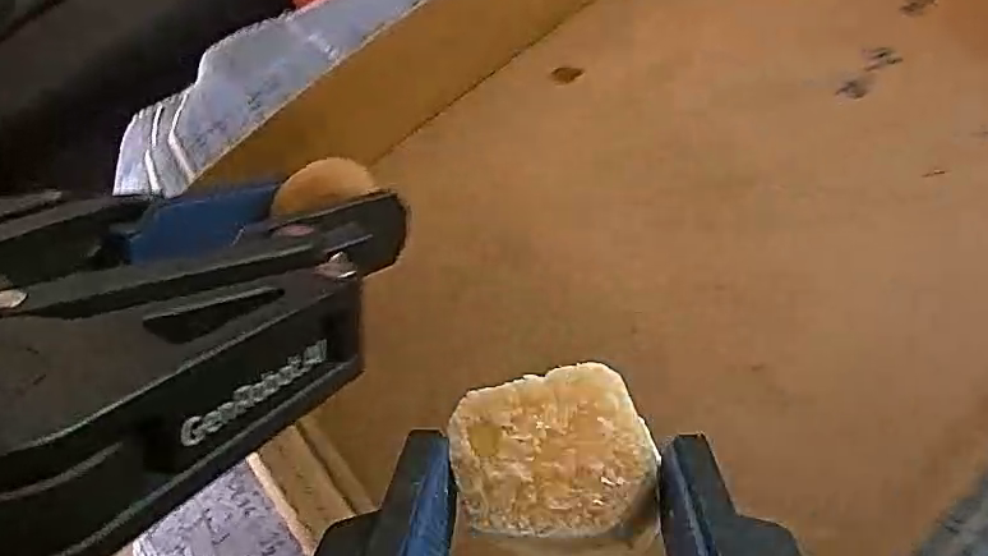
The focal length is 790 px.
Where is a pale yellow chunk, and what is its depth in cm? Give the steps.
Location: (552, 447)
Edges: (457, 484), (659, 452)
Apparent span = sqrt((659 - 457)^2 + (484 - 452)^2) = 205 px
Actual span: about 3.0 cm
Distance from the camera = focal length * actual span / apparent span = 790 * 3.0 / 205 = 11.6 cm
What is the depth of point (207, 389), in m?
0.091
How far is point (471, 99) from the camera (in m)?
0.270
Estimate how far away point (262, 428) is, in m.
0.102
